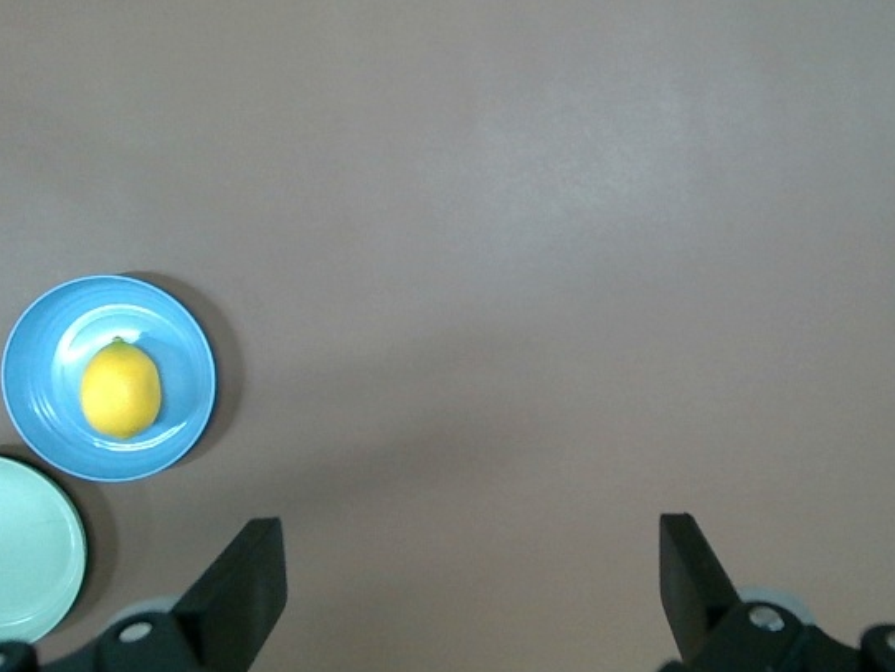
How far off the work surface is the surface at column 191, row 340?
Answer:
0.7 inches
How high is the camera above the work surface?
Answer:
24.6 inches
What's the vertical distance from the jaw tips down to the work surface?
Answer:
18.3 inches
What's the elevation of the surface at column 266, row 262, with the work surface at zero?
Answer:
0.0 inches
